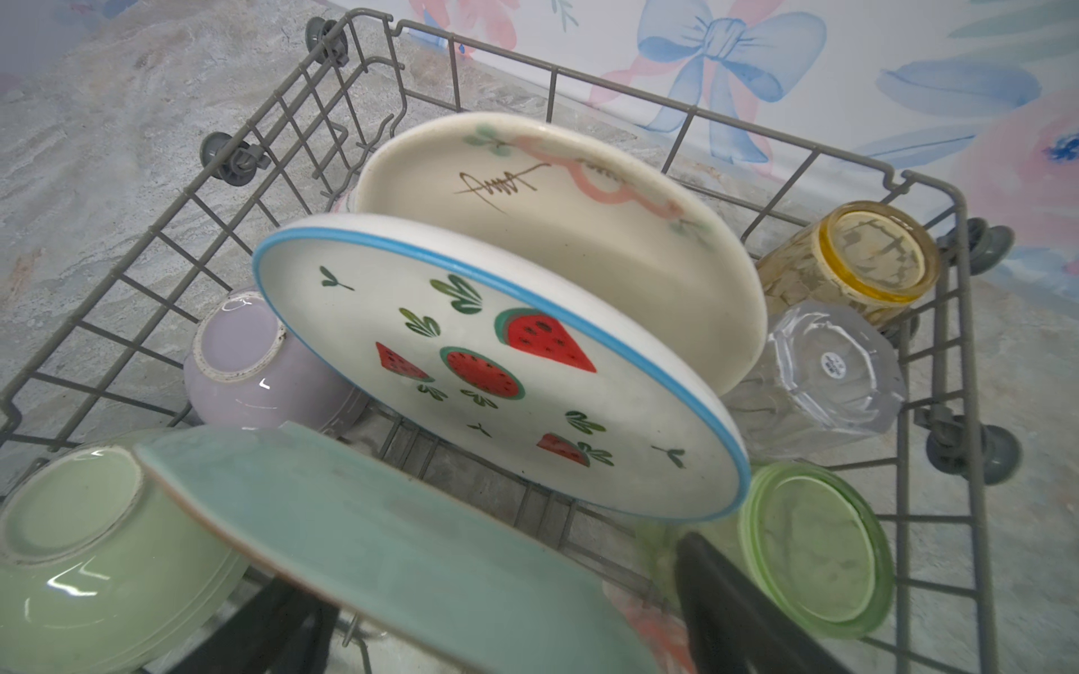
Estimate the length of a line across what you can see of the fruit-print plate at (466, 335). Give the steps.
Real size: about 15.7 cm
Edge pixels: (264, 240), (749, 478)
Apparent size = sqrt((749 - 264)^2 + (478 - 240)^2) = 540 px
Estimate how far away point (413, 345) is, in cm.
14.3
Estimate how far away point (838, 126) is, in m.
0.322
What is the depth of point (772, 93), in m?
0.327
